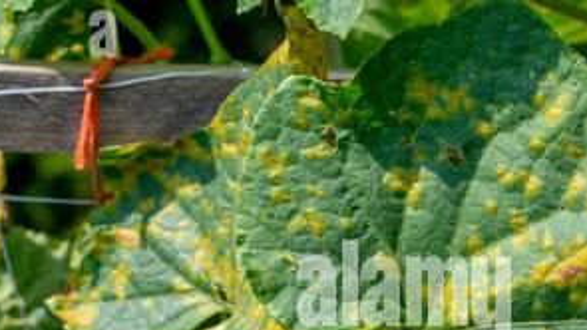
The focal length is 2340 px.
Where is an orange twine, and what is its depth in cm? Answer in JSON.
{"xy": [92, 114], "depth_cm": 79.0}
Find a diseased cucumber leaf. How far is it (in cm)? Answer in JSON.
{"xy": [176, 285], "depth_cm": 79.9}
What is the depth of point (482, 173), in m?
0.706
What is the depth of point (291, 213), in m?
0.710
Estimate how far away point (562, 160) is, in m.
0.698
